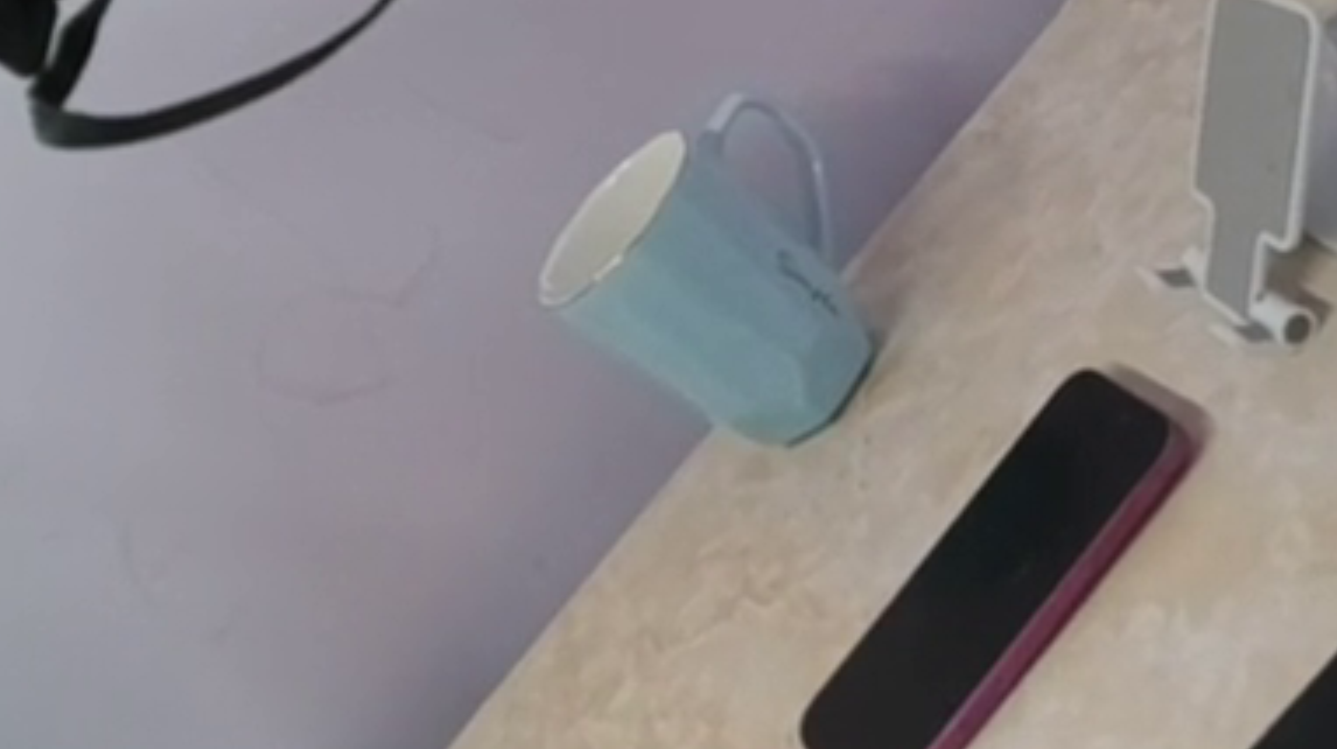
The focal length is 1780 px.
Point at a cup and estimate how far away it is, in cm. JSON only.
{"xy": [677, 271], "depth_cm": 62.6}
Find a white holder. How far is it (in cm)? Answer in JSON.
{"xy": [1282, 103], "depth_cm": 48.0}
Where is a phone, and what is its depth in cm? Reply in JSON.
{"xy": [1097, 463], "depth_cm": 51.3}
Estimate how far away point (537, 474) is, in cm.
79.5
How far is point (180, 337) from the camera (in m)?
0.72
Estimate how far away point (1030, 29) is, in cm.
81.8
